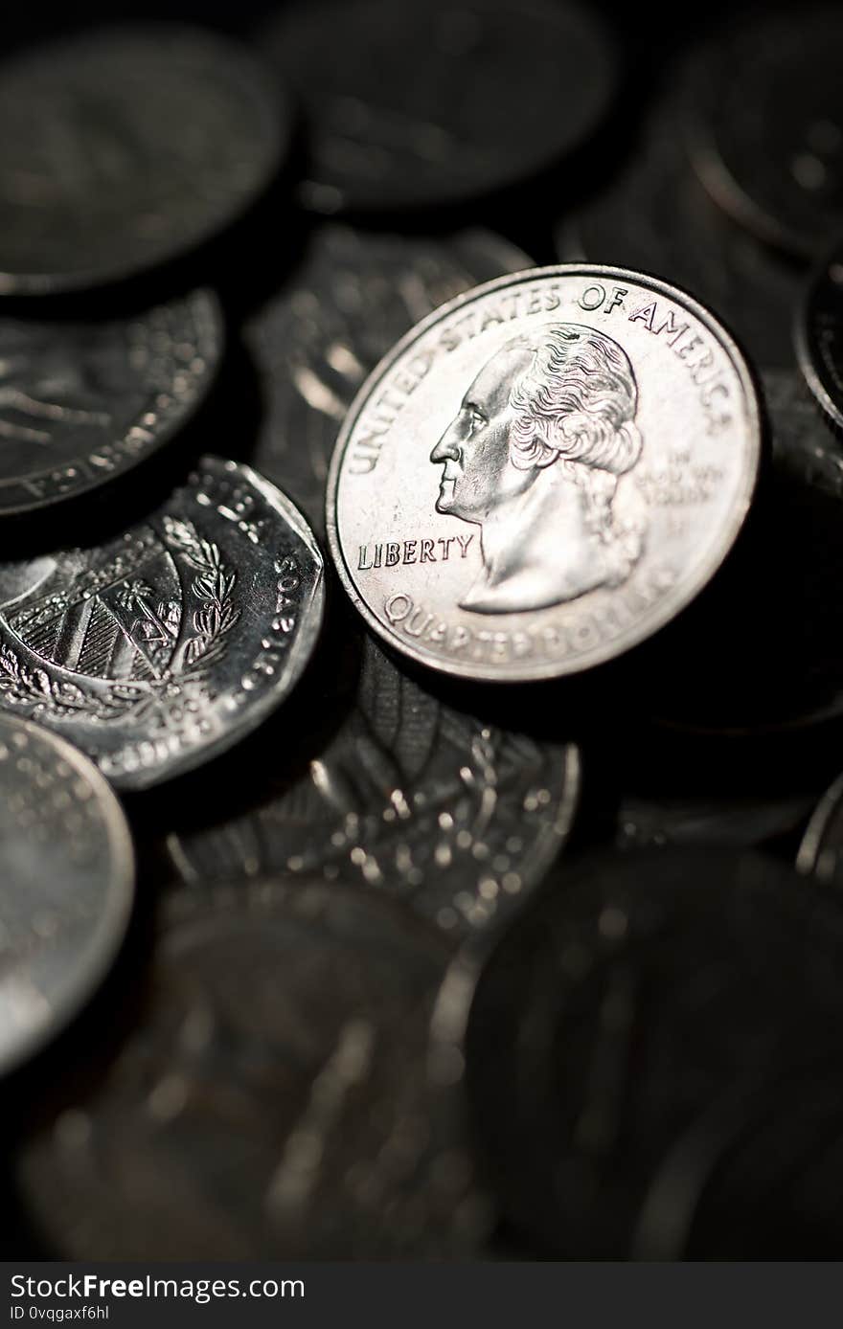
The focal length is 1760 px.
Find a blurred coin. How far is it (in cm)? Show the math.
Position in the image: (266, 1096)
Edge pixels: (47, 1236), (445, 957)
Size in the image = √((445 - 47)² + (1236 - 957)²) = 486 px
Actual size ≈ 2.3 cm
Distance from the camera = focal length × actual size / size in the image = 1760 × 2.3 / 486 = 8.3 cm
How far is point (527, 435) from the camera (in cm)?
9.5
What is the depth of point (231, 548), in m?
0.099
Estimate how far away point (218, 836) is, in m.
0.093
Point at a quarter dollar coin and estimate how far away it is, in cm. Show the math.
Position in the image: (545, 472)
Edge pixels: (366, 616), (725, 332)
Size in the image = √((725 - 366)² + (616 - 332)²) = 458 px
Actual size ≈ 2.4 cm
Distance from the camera = focal length × actual size / size in the image = 1760 × 2.4 / 458 = 9.2 cm
